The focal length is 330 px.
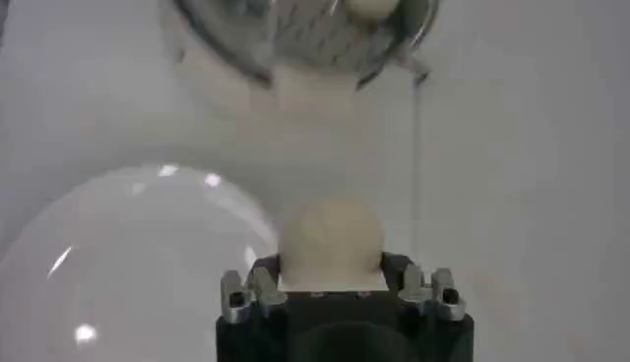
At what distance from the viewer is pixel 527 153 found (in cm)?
59.5

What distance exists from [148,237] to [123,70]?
21.8cm

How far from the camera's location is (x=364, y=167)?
537 mm

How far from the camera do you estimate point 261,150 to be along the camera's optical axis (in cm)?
47.6

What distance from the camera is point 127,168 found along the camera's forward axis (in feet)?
1.283

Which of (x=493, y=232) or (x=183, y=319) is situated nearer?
(x=183, y=319)

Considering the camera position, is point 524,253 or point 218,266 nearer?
point 218,266

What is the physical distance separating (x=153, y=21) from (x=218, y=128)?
0.166 metres

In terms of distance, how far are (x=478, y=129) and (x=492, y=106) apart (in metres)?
0.060

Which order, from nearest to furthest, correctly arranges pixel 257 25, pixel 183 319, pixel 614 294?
pixel 257 25 < pixel 183 319 < pixel 614 294

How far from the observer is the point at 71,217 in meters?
0.360

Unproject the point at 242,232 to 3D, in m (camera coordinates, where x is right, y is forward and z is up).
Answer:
(-0.103, 0.439, -0.061)

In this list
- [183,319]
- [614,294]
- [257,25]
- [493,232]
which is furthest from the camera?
[614,294]

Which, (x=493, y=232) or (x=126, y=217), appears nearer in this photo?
(x=126, y=217)

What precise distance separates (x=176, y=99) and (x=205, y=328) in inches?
11.91

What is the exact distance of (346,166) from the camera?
525mm

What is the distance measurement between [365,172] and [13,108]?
0.460 m

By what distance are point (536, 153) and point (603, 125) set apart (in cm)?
25.0

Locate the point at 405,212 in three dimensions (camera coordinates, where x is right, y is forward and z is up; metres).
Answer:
(0.143, 0.543, -0.042)

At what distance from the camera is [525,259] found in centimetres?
55.9

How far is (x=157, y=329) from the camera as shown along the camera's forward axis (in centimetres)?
39.3

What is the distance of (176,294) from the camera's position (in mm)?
405

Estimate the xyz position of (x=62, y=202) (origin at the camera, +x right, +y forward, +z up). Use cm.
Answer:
(-28.2, 35.5, -1.6)
